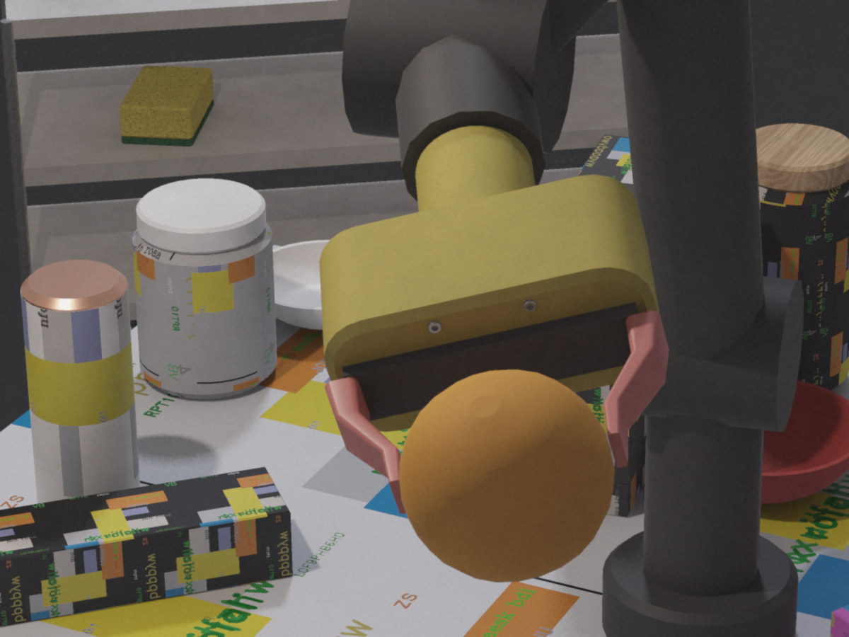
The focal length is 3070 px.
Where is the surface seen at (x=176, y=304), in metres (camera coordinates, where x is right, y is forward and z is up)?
(-0.134, 1.663, 0.007)

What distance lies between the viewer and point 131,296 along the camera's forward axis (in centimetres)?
262.1

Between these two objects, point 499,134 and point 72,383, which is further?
point 72,383

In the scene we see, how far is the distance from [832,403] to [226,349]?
33.0cm

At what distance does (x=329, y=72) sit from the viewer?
2.73 m

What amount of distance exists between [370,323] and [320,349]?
679mm

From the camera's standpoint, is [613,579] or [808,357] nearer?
[613,579]

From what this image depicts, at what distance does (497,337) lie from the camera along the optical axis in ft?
3.51

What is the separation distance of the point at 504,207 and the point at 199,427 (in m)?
0.60

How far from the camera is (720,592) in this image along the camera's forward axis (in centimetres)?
143.4

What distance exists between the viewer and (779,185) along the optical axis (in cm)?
162.4

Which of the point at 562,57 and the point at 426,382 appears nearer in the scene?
the point at 426,382

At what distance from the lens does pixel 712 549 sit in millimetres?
1423

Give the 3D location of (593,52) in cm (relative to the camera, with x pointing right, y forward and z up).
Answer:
(15.3, 276.2, 24.0)

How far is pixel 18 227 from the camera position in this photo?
8.405 feet

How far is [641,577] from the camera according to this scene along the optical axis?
1.45m

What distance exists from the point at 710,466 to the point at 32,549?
330 mm
